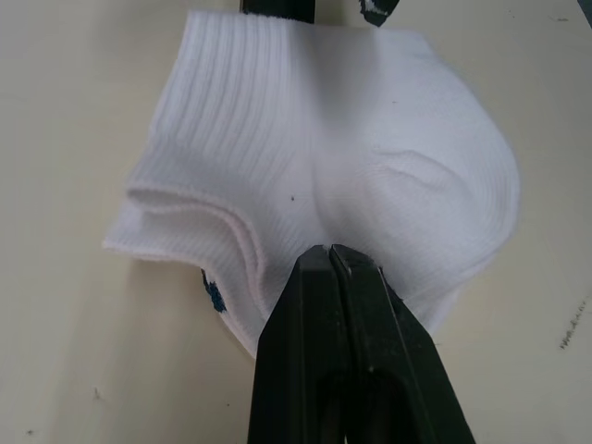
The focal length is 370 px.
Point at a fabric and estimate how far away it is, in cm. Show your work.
Location: (301, 136)
Edge pixels: (151, 125), (494, 253)
Size in pixels = sqrt((494 - 151)**2 + (253 - 125)**2) = 366 px
True size ~ 9.3 cm
Depth = focal length * true size / size in pixels = 370 * 9.3 / 366 = 9.4 cm
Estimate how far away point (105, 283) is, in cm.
10.2
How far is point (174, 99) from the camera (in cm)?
9.4
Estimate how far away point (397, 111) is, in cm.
10.7
